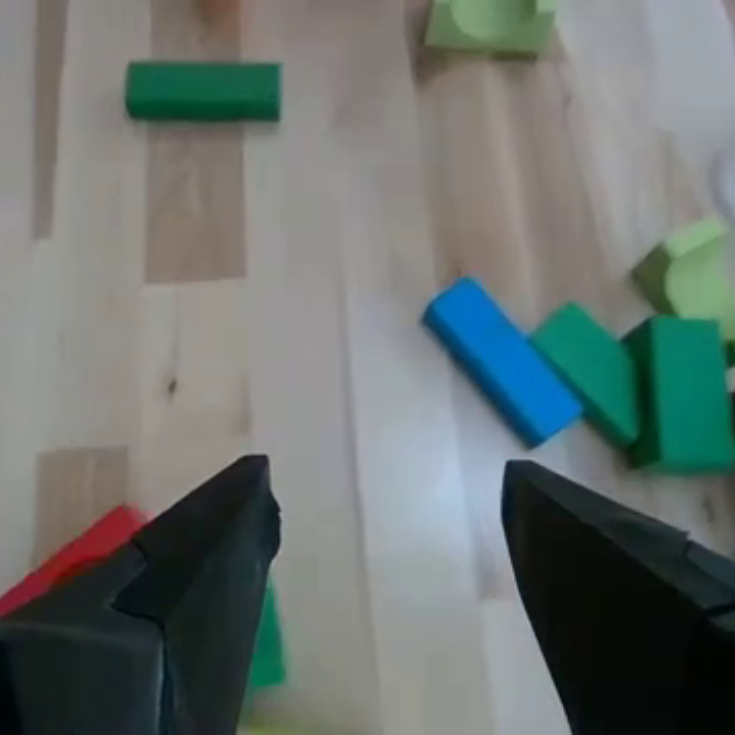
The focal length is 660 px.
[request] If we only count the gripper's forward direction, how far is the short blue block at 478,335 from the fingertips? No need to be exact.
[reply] 17 cm
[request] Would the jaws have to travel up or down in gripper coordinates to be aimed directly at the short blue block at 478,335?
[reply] Down
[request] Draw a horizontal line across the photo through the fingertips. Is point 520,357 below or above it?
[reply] Above
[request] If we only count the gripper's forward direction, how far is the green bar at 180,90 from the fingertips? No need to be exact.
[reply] 24 cm
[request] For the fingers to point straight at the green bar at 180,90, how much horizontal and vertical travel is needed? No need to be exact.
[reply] Left by 8 cm, then up by 7 cm
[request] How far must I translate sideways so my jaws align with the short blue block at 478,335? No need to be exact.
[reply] Right by 5 cm
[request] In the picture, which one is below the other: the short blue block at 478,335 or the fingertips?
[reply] The fingertips
